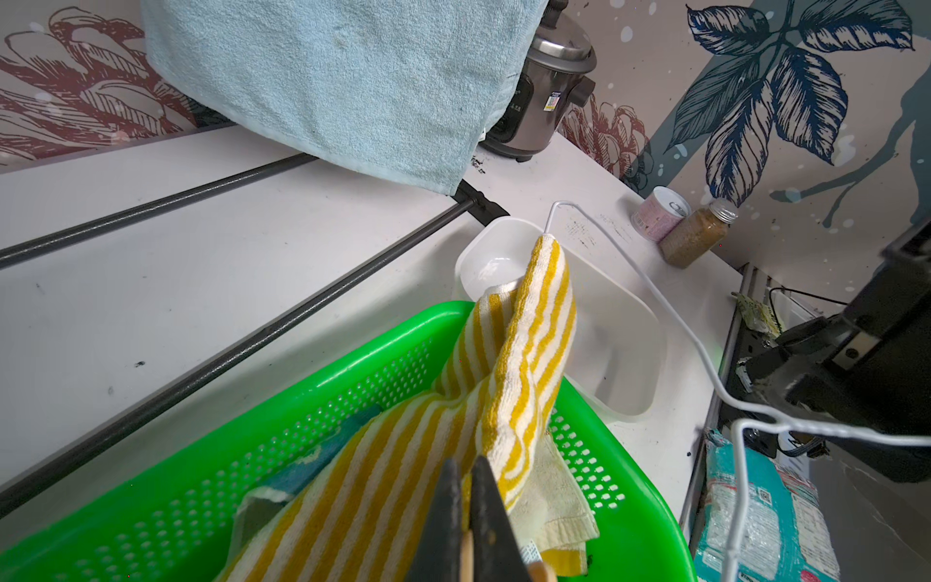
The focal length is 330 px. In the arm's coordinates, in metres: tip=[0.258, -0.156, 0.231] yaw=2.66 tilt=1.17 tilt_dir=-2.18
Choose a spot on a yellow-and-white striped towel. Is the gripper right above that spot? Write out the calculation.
Yellow-and-white striped towel: pixel (347, 530)
Going straight down, the gripper lands at: (414, 509)
Offset right in the image ≈ -0.030 m
Offset up in the image ≈ -0.007 m
Image right, in the arm's axes = (cos(yaw), sin(yaw)) = (cos(2.66), sin(2.66)) = (-0.886, 0.463)
Image up, in the arm's axes = (-sin(yaw), cos(yaw)) = (-0.463, -0.886)
Move = offset right × image right + offset up × image up = -0.030 × (-0.886, 0.463) + (-0.007) × (-0.463, -0.886) = (0.030, -0.008) m
Goal = tip + move = (0.258, -0.156) + (0.030, -0.008) = (0.288, -0.164) m
Distance to move = √(0.030² + (-0.008)²) = 0.031 m
Lined up (within 0.02 m)? 0.031 ≥ 0.02, so no
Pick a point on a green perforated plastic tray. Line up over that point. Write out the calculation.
Green perforated plastic tray: pixel (153, 532)
Going straight down, the gripper lands at: (414, 509)
Offset right in the image ≈ -0.131 m
Offset up in the image ≈ -0.006 m
Image right, in the arm's axes = (cos(yaw), sin(yaw)) = (cos(2.66), sin(2.66)) = (-0.886, 0.463)
Image up, in the arm's axes = (-sin(yaw), cos(yaw)) = (-0.463, -0.886)
Move = offset right × image right + offset up × image up = -0.131 × (-0.886, 0.463) + (-0.006) × (-0.463, -0.886) = (0.119, -0.055) m
Goal = tip + move = (0.258, -0.156) + (0.119, -0.055) = (0.377, -0.211) m
Distance to move = √(0.119² + (-0.055)²) = 0.131 m
Lined up before moving (within 0.02 m)? 0.131 ≥ 0.02, so no
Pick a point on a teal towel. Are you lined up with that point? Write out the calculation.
Teal towel: pixel (379, 86)
Going straight down, the gripper lands at: (414, 509)
Offset right in the image ≈ -0.070 m
Offset up in the image ≈ 0.331 m
Image right, in the arm's axes = (cos(yaw), sin(yaw)) = (cos(2.66), sin(2.66)) = (-0.886, 0.463)
Image up, in the arm's axes = (-sin(yaw), cos(yaw)) = (-0.463, -0.886)
Move = offset right × image right + offset up × image up = -0.070 × (-0.886, 0.463) + 0.331 × (-0.463, -0.886) = (-0.091, -0.326) m
Goal = tip + move = (0.258, -0.156) + (-0.091, -0.326) = (0.167, -0.482) m
Distance to move = √((-0.091)² + (-0.326)²) = 0.338 m
Lined up (within 0.02 m)? 0.338 ≥ 0.02, so no
